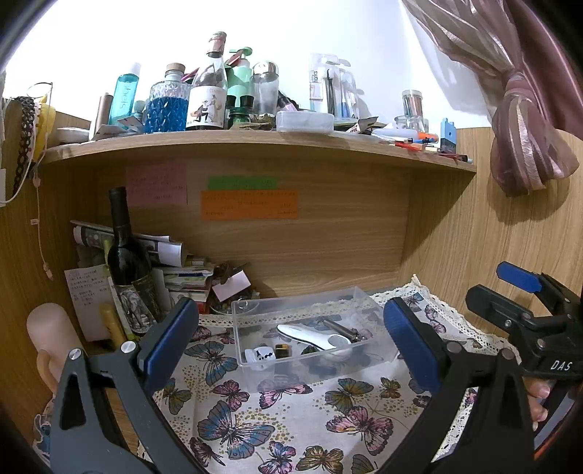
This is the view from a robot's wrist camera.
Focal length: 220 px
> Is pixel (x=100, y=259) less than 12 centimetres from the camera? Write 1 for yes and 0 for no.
0
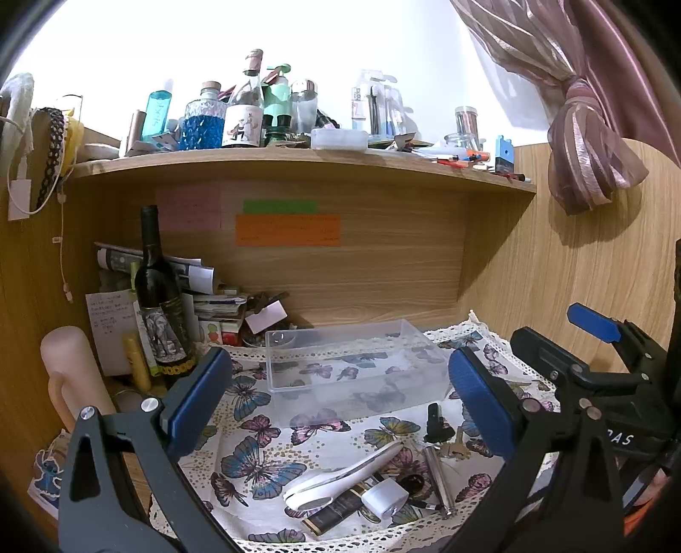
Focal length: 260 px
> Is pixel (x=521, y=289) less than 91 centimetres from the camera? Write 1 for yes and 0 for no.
1
